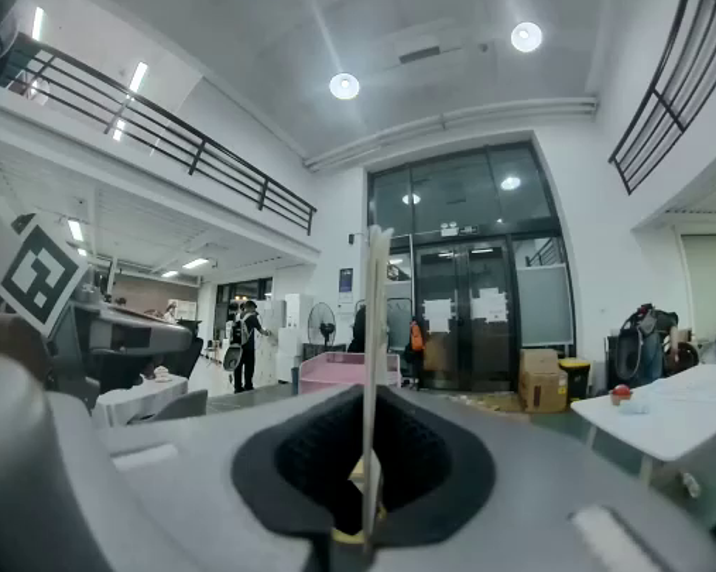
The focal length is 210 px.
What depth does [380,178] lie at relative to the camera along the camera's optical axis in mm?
4356

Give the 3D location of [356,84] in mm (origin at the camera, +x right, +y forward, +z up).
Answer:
(-76, 2664, 3277)

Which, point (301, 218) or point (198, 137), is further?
point (301, 218)

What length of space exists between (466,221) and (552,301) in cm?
192.9

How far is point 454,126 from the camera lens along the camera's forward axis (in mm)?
3194

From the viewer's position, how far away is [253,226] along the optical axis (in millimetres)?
3115

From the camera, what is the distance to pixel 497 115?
2.73 m

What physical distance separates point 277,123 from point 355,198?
7.194ft

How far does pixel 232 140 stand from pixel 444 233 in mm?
3886

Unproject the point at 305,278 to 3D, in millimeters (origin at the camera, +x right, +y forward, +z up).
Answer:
(-1097, 4415, 145)

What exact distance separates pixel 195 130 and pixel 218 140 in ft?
1.37

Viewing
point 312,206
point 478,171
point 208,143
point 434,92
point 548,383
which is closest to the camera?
point 548,383

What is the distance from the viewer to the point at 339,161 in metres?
4.21

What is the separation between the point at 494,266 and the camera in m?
2.99

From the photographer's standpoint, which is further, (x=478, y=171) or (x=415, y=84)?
(x=478, y=171)

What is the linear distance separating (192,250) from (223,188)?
185.5 cm

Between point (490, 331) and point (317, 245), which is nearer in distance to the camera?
point (490, 331)

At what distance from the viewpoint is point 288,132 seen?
3.69 m

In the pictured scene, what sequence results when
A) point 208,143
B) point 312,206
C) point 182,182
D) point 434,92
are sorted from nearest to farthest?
point 182,182 < point 208,143 < point 434,92 < point 312,206

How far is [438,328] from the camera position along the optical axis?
328.1 cm

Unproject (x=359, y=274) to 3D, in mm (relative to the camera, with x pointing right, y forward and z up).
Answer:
(24, 3824, 203)

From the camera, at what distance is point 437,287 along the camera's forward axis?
3402mm

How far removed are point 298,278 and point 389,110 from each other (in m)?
3.81
